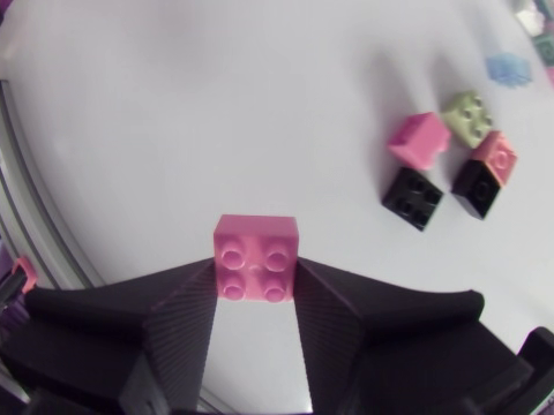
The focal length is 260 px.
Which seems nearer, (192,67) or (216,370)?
(192,67)

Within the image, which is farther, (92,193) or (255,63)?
(92,193)

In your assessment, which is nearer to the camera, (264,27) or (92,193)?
(264,27)

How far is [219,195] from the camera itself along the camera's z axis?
0.584ft

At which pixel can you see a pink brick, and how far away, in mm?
[257, 257], 94 mm

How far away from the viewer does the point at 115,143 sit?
0.172 m

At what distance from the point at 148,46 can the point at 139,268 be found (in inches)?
7.10

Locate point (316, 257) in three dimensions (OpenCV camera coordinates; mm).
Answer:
(29, 36, 185)

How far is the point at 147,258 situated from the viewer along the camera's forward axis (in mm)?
192

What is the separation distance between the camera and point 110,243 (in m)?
0.191

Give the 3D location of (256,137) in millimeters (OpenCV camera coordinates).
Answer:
(-13, -46, 169)

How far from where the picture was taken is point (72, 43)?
0.152 m

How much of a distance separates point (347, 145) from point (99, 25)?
235 millimetres

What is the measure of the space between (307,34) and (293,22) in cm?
1.3

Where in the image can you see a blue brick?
[506,70]

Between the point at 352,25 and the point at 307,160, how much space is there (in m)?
0.106

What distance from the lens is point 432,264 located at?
184mm

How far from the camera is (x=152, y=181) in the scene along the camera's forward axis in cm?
17.8

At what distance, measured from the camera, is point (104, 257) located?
0.195m
